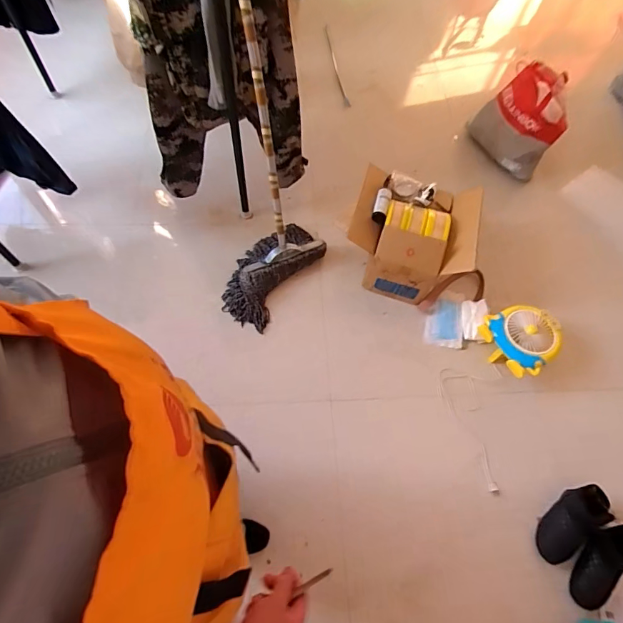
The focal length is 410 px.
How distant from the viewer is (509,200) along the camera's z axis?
6.540 ft

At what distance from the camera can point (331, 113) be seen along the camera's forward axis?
7.519ft

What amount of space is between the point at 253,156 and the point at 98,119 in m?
0.908

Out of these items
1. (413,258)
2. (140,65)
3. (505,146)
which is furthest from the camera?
(505,146)

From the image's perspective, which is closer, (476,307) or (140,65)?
(140,65)

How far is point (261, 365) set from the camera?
152.3 cm

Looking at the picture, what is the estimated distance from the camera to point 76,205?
1.799 meters

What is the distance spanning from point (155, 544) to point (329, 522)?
1.169 m

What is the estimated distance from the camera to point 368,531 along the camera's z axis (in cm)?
130.5

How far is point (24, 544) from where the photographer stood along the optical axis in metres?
0.187

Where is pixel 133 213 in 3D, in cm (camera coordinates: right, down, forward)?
(-77.0, -42.3, 176.7)

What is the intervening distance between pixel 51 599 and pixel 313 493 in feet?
4.077

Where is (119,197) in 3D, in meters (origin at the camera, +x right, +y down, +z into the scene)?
(-0.851, -0.505, 1.807)

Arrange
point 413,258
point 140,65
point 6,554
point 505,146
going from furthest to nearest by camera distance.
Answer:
1. point 505,146
2. point 413,258
3. point 140,65
4. point 6,554

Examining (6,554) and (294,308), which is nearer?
(6,554)

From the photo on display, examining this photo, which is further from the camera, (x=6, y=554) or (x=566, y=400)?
(x=566, y=400)

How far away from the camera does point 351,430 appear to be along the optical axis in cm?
144.0

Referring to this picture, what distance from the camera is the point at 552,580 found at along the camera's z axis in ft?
4.082

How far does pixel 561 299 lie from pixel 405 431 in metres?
1.035

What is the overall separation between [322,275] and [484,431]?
2.790ft

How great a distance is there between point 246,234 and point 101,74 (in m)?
1.163

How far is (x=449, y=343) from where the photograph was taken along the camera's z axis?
1.593m

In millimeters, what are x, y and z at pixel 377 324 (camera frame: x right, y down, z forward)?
(269, 51, 1660)
